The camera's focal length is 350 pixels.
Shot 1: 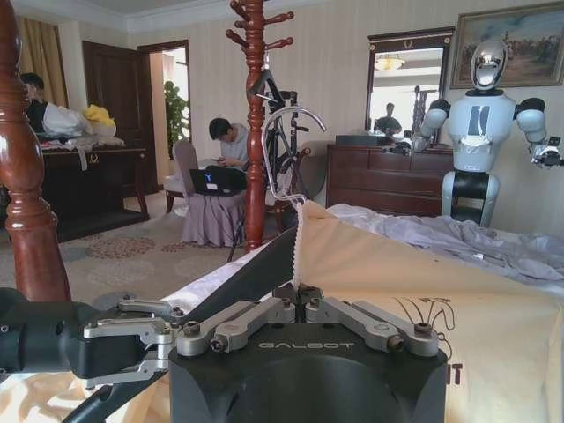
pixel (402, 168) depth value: 300 cm
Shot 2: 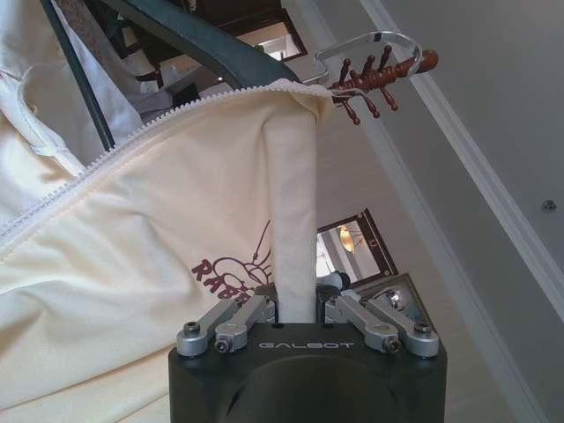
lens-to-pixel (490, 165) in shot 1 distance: 178 cm
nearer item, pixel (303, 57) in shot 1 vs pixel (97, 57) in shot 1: pixel (303, 57) in shot 1
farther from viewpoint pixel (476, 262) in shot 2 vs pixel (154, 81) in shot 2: pixel (154, 81) in shot 2
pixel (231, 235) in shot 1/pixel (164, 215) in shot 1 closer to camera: pixel (231, 235) in shot 1
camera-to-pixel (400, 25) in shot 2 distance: 317 cm
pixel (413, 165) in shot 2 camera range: 365 cm
